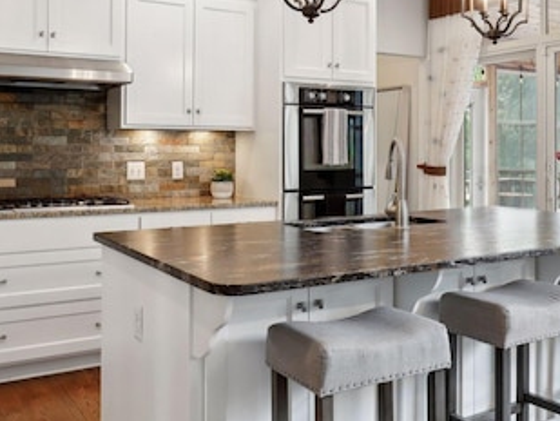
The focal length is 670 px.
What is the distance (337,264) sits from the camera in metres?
2.02

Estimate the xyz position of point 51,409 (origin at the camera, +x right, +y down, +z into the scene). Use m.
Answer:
(-1.09, 0.94, 3.40)

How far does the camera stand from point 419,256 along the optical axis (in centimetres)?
212

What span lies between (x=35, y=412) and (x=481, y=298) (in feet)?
7.37

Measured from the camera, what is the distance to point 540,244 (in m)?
2.37

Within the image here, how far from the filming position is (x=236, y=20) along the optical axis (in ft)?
15.0

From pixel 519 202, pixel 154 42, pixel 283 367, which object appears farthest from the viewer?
pixel 519 202

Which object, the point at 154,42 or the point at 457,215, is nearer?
the point at 457,215

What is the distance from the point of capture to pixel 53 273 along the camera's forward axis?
12.5ft

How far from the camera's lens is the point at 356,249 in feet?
7.53

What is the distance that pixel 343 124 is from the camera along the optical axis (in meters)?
4.64

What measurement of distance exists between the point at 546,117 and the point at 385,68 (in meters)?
2.14

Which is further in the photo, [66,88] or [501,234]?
[66,88]

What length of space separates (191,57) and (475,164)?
2.88 m

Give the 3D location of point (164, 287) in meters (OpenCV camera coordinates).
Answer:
(-0.36, 0.23, 2.14)

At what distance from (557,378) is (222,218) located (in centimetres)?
220

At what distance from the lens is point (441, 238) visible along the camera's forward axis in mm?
2514

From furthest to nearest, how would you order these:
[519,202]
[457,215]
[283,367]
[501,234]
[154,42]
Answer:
[519,202] → [154,42] → [457,215] → [501,234] → [283,367]

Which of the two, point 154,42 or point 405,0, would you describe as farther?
point 405,0

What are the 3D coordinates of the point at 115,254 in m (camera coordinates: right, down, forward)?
(-0.60, 0.16, 2.52)

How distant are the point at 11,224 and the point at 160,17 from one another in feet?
5.23

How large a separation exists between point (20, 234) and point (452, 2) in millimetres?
3837

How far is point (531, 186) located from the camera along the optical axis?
17.3 feet
